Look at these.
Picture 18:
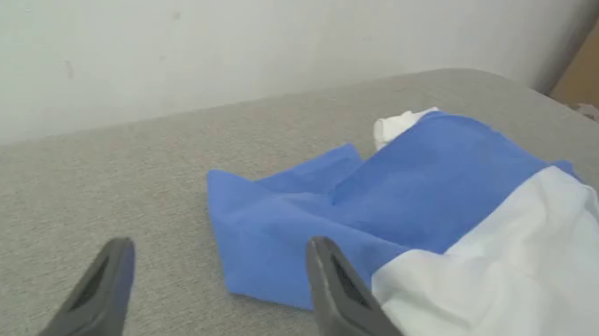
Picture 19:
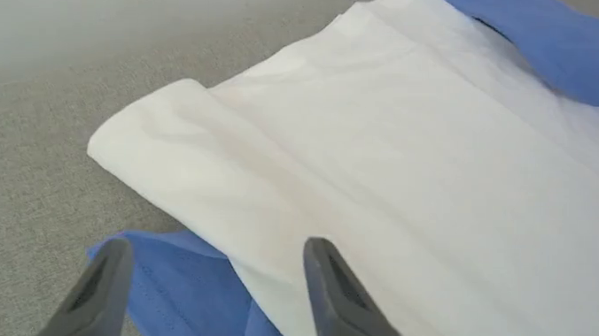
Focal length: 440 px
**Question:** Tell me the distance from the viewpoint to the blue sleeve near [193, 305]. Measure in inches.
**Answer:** 8 in

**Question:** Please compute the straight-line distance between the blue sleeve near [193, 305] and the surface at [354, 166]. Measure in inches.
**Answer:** 5 in

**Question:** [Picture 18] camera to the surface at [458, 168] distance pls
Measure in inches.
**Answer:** 10 in

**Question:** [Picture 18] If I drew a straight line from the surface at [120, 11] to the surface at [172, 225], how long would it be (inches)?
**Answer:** 11 in

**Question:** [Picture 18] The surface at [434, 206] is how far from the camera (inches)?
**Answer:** 10 in

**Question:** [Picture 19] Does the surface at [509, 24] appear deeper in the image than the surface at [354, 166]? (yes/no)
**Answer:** yes

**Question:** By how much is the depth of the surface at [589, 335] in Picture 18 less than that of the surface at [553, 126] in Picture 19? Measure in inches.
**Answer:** 4 in

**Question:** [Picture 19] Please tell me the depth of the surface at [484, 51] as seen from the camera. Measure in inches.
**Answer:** 13 in

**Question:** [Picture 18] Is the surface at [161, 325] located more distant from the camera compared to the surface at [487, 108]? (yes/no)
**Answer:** no

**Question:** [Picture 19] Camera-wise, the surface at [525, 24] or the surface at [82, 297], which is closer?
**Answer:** the surface at [82, 297]

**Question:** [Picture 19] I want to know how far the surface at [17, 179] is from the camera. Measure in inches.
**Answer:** 8 in

